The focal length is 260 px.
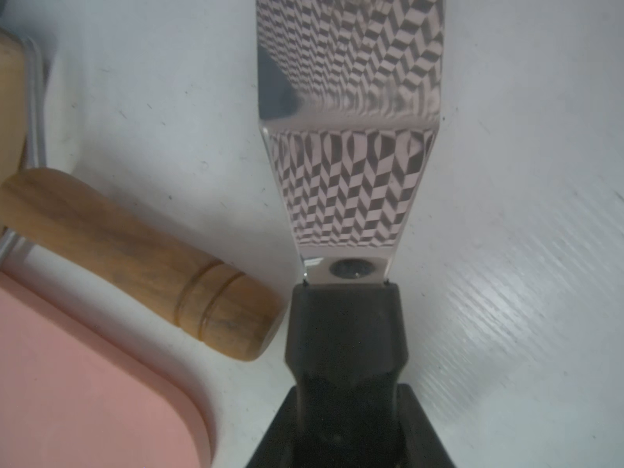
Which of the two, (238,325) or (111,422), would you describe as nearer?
(238,325)

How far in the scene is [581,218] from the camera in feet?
0.265

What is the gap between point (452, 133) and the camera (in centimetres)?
8.9

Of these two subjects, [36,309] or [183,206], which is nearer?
[183,206]

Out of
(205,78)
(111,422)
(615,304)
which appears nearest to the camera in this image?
(615,304)

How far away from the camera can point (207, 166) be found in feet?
0.368

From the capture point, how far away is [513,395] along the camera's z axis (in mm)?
90

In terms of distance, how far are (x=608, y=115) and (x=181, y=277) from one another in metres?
0.150

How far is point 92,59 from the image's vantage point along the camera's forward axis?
0.122 meters

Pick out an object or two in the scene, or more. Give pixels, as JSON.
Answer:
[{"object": "spatula", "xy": [346, 182]}]

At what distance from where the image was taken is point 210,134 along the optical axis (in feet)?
0.364

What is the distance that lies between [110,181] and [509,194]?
164 mm

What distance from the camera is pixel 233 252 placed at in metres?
0.113

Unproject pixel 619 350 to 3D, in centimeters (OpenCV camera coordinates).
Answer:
(10.4, 3.7, 8.0)

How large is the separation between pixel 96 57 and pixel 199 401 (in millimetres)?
150

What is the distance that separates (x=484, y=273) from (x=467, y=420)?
0.178 feet

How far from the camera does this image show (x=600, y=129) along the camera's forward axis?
78 mm

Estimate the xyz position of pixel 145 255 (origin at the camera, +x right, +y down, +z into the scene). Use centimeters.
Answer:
(-6.1, 0.8, 10.0)
